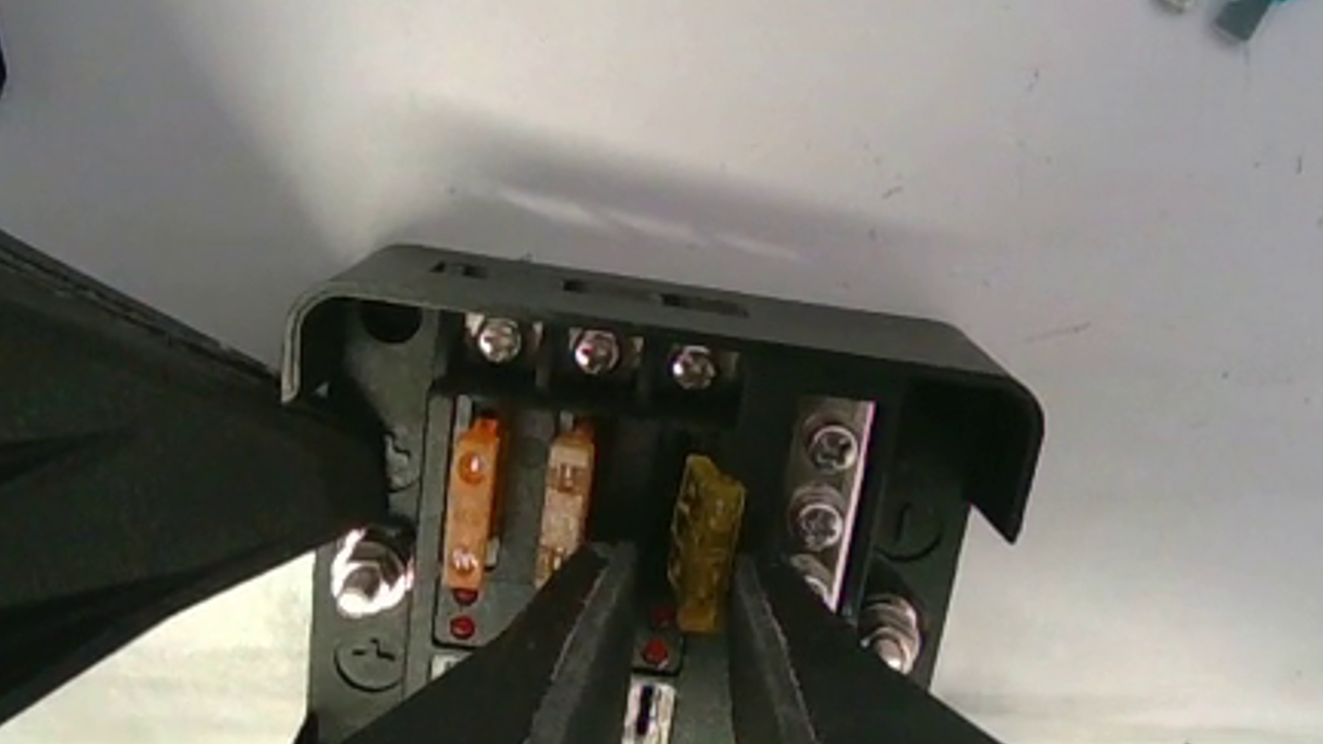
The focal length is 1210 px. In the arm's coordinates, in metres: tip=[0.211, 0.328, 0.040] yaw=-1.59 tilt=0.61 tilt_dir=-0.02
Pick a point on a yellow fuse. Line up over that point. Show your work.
Yellow fuse: at (708, 509)
Spot straight below the gripper: (655, 571)
Error right in the picture: about 0.007 m
Error up in the picture: about 0.010 m
Picture right, in the arm's axes = (cos(yaw), sin(yaw)) = (cos(-1.59), sin(-1.59)) = (-0.019, -1.000)
Picture up, in the arm's axes = (-sin(yaw), cos(yaw)) = (1.000, -0.019)
Move = error right * picture right + error up * picture up = 0.007 * (-0.019, -1.000) + 0.010 * (1.000, -0.019) = (0.010, -0.007) m
Goal = tip + move = (0.211, 0.328) + (0.010, -0.007) = (0.221, 0.321) m
Distance to move = sqrt(0.010^2 + (-0.007)^2) = 0.012 m
Lined up to begin with (within 0.02 m)? 0.012 < 0.02, so yes
